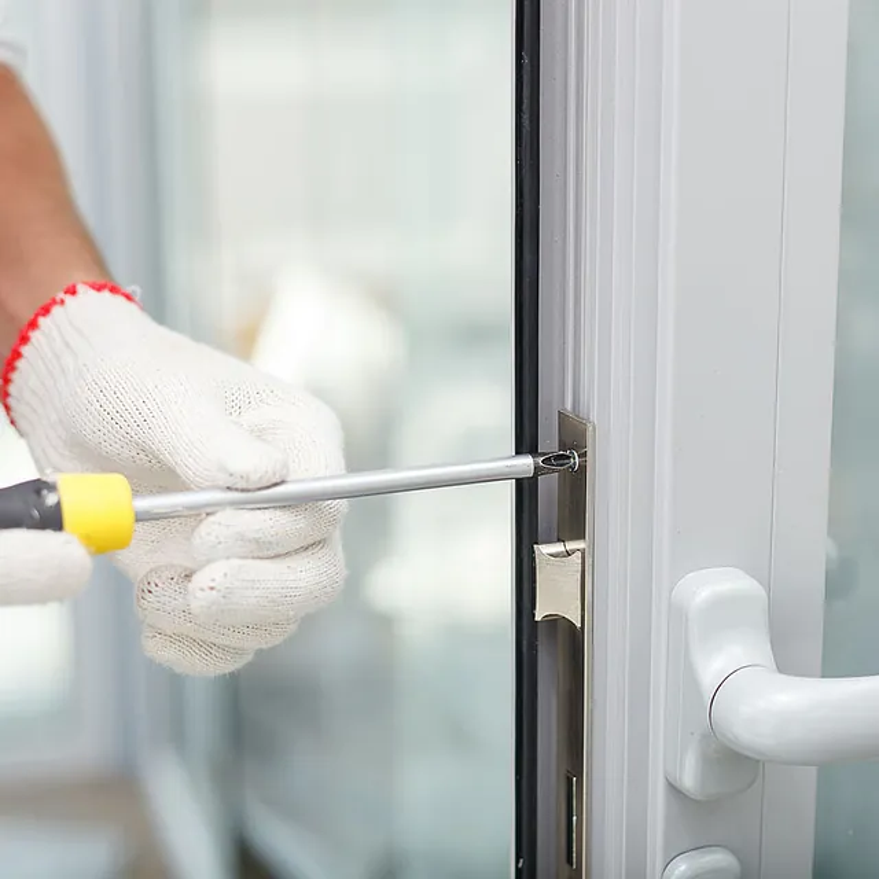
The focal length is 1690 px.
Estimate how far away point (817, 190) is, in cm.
61.5
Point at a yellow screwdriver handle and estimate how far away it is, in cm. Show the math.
Position in the image: (96, 510)
Opposite edges: (67, 473), (127, 545)
Apparent span = √((127 − 67)² + (545 − 473)²) = 94 px
Physical span ≈ 3.1 cm
Distance from the camera = focal length × physical span ÷ apparent span = 1690 × 3.1 ÷ 94 = 55.7 cm
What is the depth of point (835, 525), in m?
0.666
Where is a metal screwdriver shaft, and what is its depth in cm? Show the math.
Position in the image: (353, 484)
Opposite edges: (135, 508), (580, 459)
Apparent span = √((580 − 135)² + (508 − 459)²) = 448 px
Physical span ≈ 15.8 cm
Distance from the camera = focal length × physical span ÷ apparent span = 1690 × 15.8 ÷ 448 = 59.6 cm
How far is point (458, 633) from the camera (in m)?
0.740
